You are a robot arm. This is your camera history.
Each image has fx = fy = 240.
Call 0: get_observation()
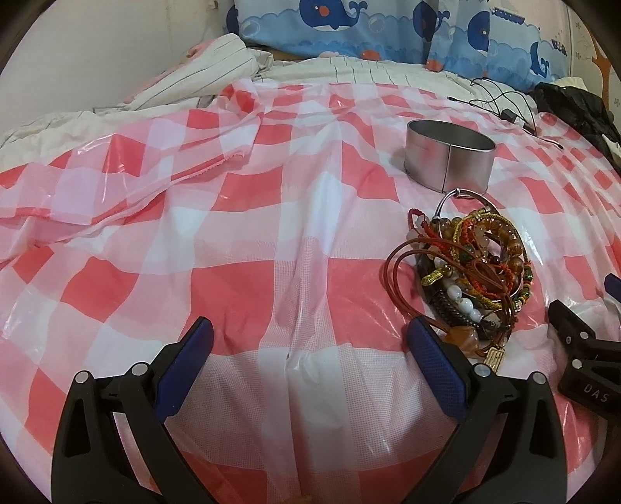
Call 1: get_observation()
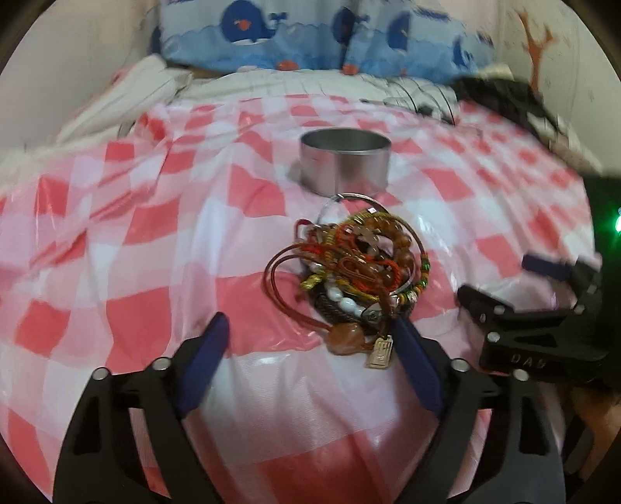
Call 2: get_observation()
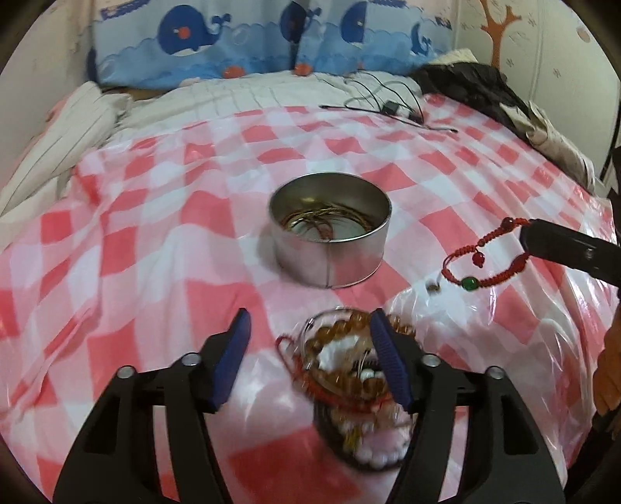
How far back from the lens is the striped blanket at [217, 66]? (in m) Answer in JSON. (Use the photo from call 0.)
{"answer_m": 0.479}
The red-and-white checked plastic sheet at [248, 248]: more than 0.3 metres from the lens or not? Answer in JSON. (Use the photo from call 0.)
{"answer": false}
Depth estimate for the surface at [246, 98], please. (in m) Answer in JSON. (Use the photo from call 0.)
{"answer_m": 0.333}
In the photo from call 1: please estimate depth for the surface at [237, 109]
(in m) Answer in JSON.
{"answer_m": 0.428}
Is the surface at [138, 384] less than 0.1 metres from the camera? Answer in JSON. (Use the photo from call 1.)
{"answer": true}
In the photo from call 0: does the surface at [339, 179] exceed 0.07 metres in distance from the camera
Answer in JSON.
{"answer": true}
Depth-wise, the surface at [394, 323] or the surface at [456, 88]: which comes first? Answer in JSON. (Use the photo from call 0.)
{"answer": "surface at [394, 323]"}
